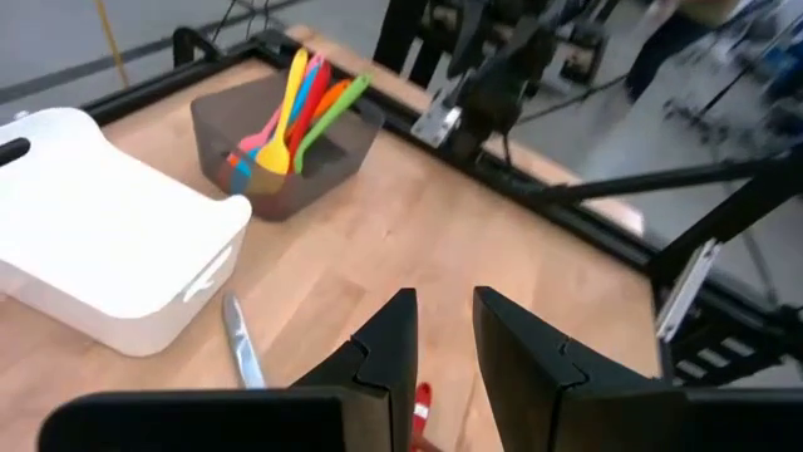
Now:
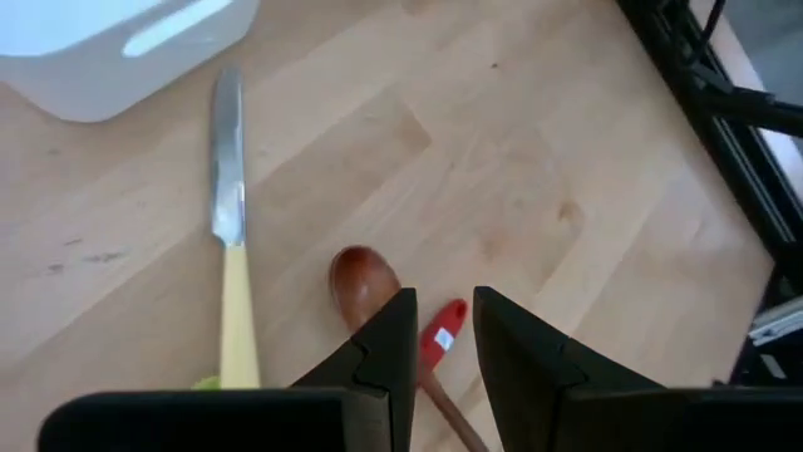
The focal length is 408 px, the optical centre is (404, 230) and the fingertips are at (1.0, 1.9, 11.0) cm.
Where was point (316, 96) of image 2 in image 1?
[285, 290]
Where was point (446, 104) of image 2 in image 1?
[366, 266]
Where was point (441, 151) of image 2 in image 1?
[375, 294]
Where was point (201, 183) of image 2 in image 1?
[228, 368]
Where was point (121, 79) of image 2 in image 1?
[176, 319]
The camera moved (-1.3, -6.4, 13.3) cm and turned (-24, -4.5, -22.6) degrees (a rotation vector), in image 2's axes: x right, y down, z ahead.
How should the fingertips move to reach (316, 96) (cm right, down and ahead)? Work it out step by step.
In image 1: (285, 290)
Lens distortion: small
With the camera's turn undone = (285, 290) rotated by (24, 4.5, 22.6) degrees = (334, 74)
Disparity in y = 74 − 96 = -22 px
Pixels from centre = 74 − 230 = -156 px
Depth = (focal length × move down − pixels from centre × move ahead) / disparity = (408 × (-6.4) − (-156) × 13.3) / (-22) = (-2611.2 − (-2074.8)) / (-22) = -536.4 / (-22) = 24.4 cm
Right of the camera = (x − centre x) × depth / focal length = (316 − 404) × 24.4 / 408 = -5.3 cm
Down from the camera = (y − centre y) × depth / focal length = (96 − 230) × 24.4 / 408 = -8.0 cm
Offset = (right, down, depth) − fingertips = (-5.3, -8.0, 24.4) − (1.0, 1.9, 11.0) = (-6.3, -9.9, 13.4) cm
Would closing now pinch that exact spot? no
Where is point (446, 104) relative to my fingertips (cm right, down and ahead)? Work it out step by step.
In image 1: (366, 266)
Lens distortion: small
With the camera's turn undone = (366, 266) rotated by (24, 4.5, 22.6) degrees = (420, 82)
Disparity in x = 420 − 446 = -26 px
Pixels from centre = 420 − 404 = 16 px
Depth = (focal length × move right − pixels from centre × move ahead) / disparity = (408 × (-1.3) − 16 × 13.3) / (-26) = (-530.4 − 212.8) / (-26) = -743.2 / (-26) = 28.6 cm
Right of the camera = (x − centre x) × depth / focal length = (446 − 404) × 28.6 / 408 = 2.9 cm
Down from the camera = (y − centre y) × depth / focal length = (104 − 230) × 28.6 / 408 = -8.8 cm
Offset = (right, down, depth) − fingertips = (2.9, -8.8, 28.6) − (1.0, 1.9, 11.0) = (1.9, -10.7, 17.6) cm
Would closing now pinch that exact spot? no
